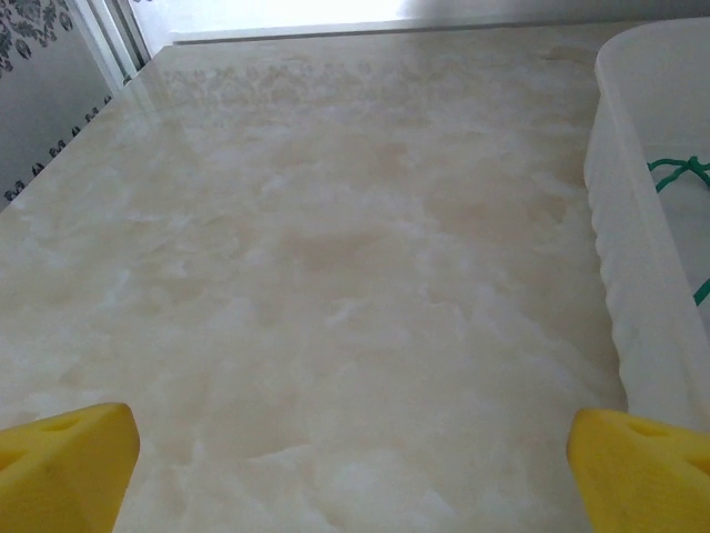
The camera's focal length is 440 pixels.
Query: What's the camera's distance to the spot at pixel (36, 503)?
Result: 6.6 cm
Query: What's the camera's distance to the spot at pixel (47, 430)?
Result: 7.8 cm
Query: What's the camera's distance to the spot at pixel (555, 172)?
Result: 23.8 cm
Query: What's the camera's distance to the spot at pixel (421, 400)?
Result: 16.1 cm
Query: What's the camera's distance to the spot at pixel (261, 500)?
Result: 14.4 cm
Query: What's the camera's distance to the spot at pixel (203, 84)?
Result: 36.1 cm
